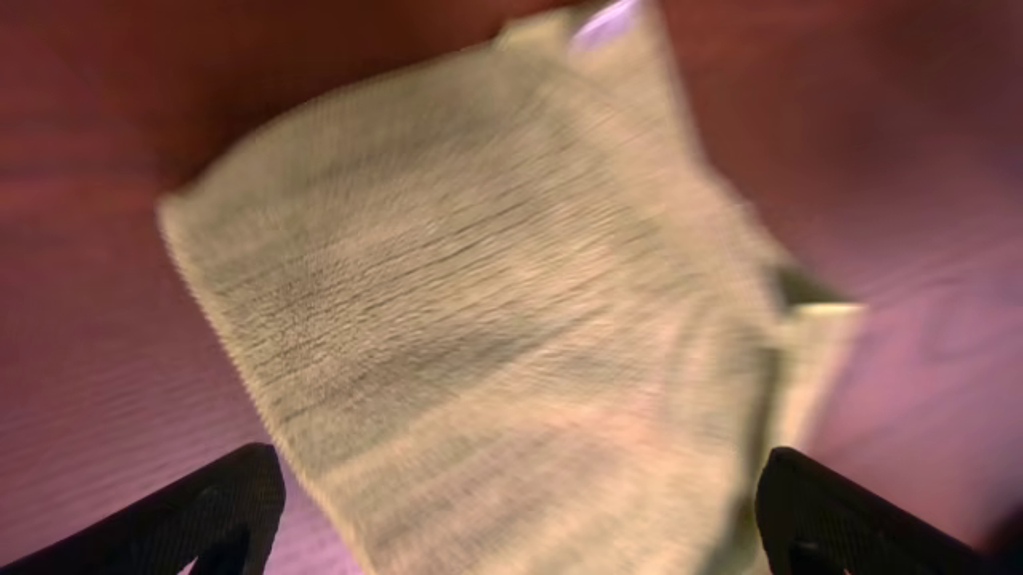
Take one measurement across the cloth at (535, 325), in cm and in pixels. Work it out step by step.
True span: about 24.1 cm
Edges: (304, 484), (729, 193)
Span in the image = sqrt((729 - 304)^2 + (484 - 193)^2) = 515 px
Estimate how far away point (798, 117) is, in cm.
29.1
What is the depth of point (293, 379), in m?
0.195
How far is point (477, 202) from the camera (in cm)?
22.1
